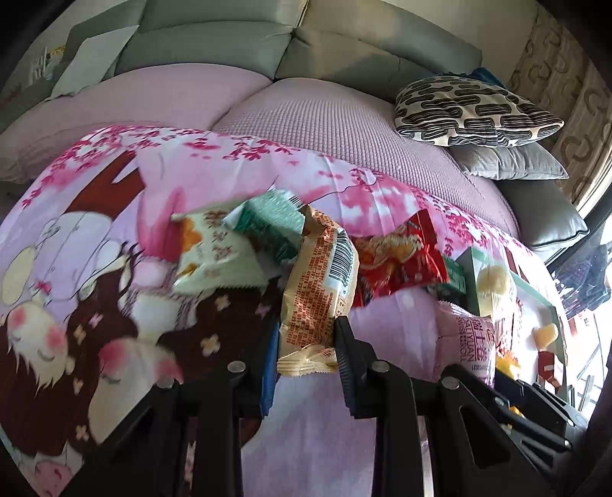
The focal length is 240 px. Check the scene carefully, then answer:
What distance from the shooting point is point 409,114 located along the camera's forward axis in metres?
0.394

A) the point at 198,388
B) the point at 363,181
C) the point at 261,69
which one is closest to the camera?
the point at 198,388

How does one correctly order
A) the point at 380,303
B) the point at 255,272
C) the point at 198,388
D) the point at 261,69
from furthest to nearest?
the point at 261,69, the point at 380,303, the point at 255,272, the point at 198,388

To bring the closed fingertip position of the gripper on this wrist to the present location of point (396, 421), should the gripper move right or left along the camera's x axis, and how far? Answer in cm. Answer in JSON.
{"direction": "right", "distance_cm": 2.5}

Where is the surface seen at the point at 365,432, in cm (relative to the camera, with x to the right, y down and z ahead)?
(4.1, 11.5, 12.6)

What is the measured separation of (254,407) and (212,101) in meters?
0.545

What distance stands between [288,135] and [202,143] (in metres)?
0.133

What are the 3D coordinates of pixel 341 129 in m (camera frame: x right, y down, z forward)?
(0.063, -0.230, 0.352)

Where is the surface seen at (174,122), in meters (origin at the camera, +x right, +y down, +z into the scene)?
(-0.231, -0.249, 0.314)

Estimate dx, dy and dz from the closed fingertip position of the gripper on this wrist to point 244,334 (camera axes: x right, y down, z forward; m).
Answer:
(-0.040, 0.012, 0.016)

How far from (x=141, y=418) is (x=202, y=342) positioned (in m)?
0.090

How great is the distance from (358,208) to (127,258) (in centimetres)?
22.8

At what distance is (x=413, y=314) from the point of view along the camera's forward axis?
188mm

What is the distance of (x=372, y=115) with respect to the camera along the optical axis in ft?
1.432

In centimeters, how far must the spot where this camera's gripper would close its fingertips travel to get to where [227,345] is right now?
5.4

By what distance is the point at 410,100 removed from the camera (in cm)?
40.0

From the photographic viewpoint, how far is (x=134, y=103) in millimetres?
327

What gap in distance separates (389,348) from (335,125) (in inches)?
14.11

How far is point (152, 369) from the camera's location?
0.117 meters

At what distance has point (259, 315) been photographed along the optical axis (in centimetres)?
15.7

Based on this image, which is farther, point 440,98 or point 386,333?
point 440,98

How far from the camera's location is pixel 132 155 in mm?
204

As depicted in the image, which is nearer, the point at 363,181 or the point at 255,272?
the point at 255,272

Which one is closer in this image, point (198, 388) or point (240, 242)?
point (198, 388)

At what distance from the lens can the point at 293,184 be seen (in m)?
0.238

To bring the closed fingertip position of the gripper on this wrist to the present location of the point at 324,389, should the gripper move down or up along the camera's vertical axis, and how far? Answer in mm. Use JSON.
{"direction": "down", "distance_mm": 49}

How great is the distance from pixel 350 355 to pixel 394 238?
4.49 inches
